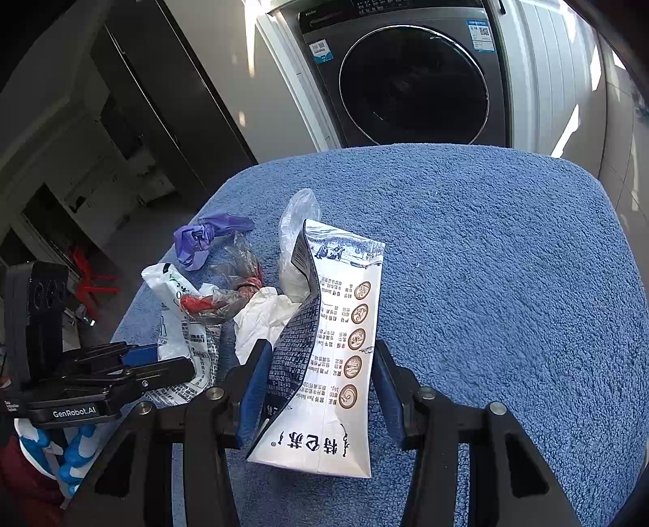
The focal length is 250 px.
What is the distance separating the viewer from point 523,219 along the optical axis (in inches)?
5.88

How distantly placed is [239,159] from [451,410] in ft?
4.21

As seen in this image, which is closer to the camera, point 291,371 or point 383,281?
point 291,371

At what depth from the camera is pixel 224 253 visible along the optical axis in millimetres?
262

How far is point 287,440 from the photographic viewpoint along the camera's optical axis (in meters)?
0.09

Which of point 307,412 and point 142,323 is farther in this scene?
point 142,323

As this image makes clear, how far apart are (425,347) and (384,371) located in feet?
0.17

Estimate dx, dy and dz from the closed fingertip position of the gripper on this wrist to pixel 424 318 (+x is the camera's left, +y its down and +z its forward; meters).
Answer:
(-0.062, -0.015, 0.011)

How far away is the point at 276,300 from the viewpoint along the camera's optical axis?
0.518 feet

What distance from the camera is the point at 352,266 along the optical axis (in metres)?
0.12

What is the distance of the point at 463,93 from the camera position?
1.548ft

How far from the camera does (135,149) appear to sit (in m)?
2.09

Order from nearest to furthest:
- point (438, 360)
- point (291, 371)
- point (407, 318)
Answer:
point (291, 371) < point (438, 360) < point (407, 318)

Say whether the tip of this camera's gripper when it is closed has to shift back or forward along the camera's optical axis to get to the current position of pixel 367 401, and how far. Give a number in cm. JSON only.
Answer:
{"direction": "back", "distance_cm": 3.7}

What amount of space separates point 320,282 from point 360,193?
6.13 inches

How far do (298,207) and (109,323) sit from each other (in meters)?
2.25

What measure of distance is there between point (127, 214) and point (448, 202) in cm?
438.9

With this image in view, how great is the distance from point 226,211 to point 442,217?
286 mm

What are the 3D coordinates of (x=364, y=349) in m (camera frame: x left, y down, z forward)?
(-0.019, 0.029, 0.104)

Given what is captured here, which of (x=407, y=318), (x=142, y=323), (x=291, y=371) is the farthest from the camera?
(x=142, y=323)

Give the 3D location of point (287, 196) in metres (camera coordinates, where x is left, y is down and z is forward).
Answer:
(0.039, -0.105, 0.291)

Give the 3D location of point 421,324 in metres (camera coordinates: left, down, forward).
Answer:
(-0.060, 0.025, 0.139)

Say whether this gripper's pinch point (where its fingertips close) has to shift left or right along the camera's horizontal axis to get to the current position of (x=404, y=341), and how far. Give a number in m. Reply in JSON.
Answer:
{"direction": "right", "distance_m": 0.048}

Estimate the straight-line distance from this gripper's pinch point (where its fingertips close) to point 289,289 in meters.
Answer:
0.05

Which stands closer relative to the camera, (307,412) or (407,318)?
(307,412)

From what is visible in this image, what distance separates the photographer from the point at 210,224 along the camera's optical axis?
249 mm

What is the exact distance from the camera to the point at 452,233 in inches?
6.68
